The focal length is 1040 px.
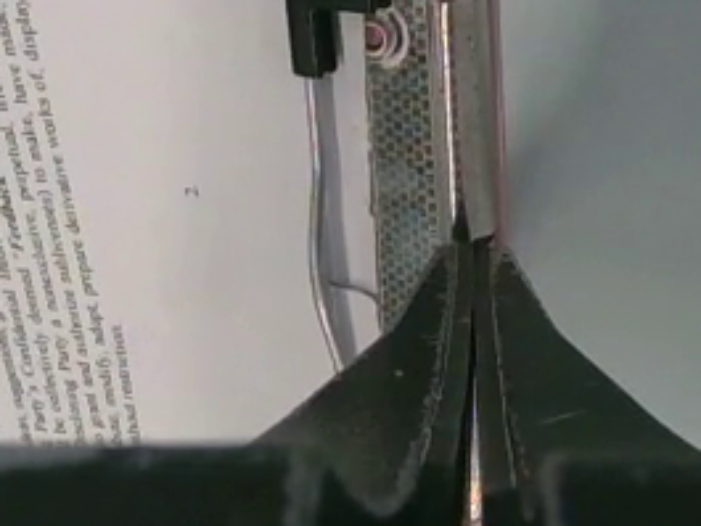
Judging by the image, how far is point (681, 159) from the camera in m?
0.153

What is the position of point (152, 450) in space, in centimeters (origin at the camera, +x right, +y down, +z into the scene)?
(-0.7, 0.7, 3.9)

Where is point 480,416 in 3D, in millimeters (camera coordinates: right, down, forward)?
(12, 13, 94)

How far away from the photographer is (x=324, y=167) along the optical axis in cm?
17.7

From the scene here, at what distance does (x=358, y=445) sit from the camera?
8.3 centimetres

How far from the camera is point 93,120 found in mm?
191

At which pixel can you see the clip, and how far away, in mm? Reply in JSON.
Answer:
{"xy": [421, 104], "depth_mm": 159}

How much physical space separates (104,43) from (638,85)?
9.1 cm

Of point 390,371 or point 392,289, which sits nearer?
point 390,371

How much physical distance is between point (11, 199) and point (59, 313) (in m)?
0.024

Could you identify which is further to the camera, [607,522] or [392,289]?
[392,289]

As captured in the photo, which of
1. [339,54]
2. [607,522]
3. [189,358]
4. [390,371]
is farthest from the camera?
[189,358]

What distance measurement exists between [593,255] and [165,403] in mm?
93

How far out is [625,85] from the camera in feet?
0.494

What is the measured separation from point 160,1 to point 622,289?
89 mm

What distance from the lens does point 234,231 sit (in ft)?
0.627

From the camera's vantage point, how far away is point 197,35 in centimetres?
17.6

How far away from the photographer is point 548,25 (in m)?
0.150
